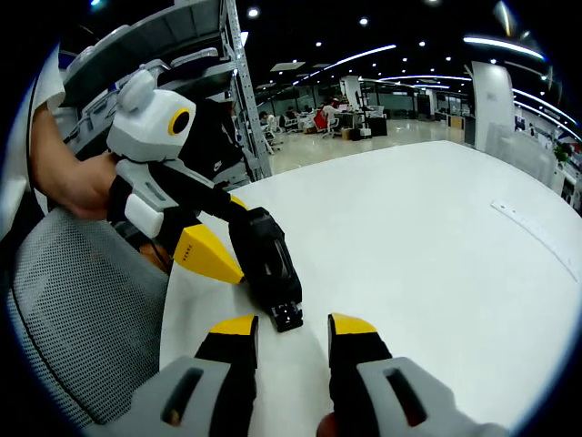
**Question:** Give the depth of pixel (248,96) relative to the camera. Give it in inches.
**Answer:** 29.3 in

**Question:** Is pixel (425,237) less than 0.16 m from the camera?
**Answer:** no

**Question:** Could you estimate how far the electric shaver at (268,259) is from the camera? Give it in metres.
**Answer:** 0.162 m

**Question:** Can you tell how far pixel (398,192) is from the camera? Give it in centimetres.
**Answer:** 32.4 cm

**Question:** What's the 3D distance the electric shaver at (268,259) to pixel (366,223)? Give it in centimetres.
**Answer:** 16.9 cm

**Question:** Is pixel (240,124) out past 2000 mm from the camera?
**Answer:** no

